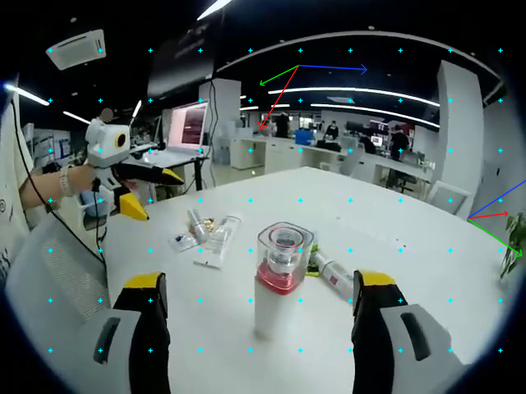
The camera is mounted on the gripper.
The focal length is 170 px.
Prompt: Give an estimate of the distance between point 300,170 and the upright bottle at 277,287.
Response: ~98.3 cm

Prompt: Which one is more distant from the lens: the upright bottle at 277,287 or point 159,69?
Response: Point 159,69

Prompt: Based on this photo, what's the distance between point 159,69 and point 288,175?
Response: ~95.5 cm

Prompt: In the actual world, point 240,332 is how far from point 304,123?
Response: ~547.9 cm

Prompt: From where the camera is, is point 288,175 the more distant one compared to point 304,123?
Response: No

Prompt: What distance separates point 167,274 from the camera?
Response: ~27.5 cm

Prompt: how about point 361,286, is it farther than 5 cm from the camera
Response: Yes

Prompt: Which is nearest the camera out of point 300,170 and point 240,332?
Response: Point 240,332

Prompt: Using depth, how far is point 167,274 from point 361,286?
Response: ~32.1 cm

